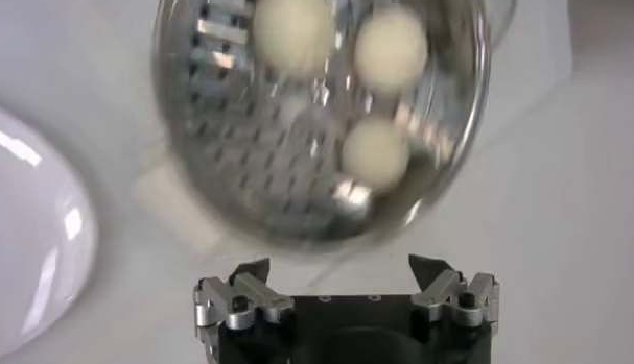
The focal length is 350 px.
Prompt: Compare the depth of the surface at (27, 238) and the steamer @ (250, 122); which is closer to the camera? Reply in plain English.
Response: It's the steamer @ (250, 122).

Prompt: How much more depth does the baozi @ (292, 28) have than the surface at (157, 62)? (Unit: cm) Reply in plain English.
Response: 4.3 cm, approximately.

Prompt: Range to the surface at (318, 172)? (Unit: cm) Reply in plain English.
Response: Roughly 36.9 cm.

